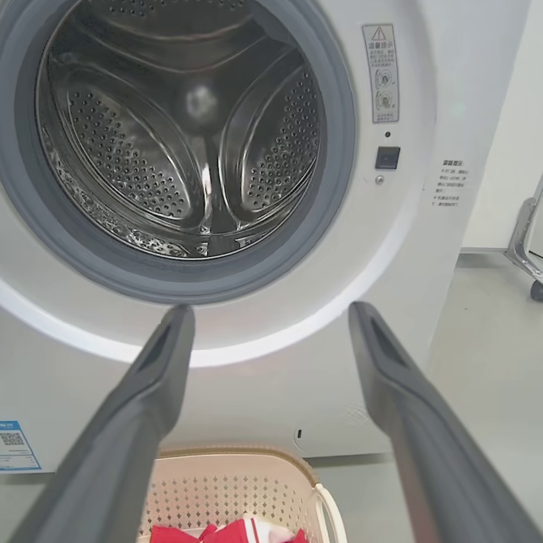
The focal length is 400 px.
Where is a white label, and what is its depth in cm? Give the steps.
Position in the image: (380, 48)
Edge pixels: (377, 24), (388, 122)
Apparent size = √((388 − 377)² + (122 − 24)²) = 99 px
Physical size ≈ 7.6 cm
Distance from the camera = focal length × physical size ÷ apparent size = 400 × 7.6 ÷ 99 = 30.7 cm
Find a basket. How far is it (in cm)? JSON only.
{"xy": [216, 484], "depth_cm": 47.0}
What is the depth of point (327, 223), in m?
0.384
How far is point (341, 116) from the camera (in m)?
0.330
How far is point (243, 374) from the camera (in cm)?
48.6
